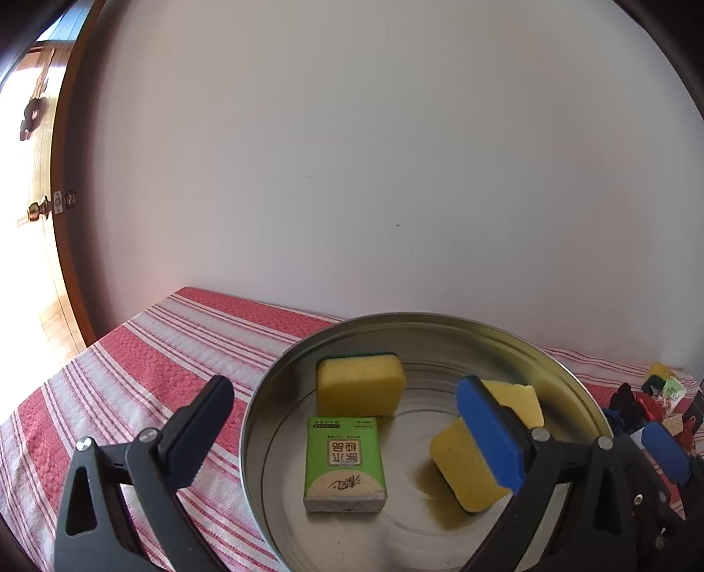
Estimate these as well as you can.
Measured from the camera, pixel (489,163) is 25.1 centimetres away.
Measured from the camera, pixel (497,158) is 24.5 centimetres away.
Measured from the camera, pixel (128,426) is 16.5 centimetres away.
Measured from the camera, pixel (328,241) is 34.4 centimetres away.
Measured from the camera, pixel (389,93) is 24.5 centimetres away.
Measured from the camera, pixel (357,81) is 24.6 centimetres away.
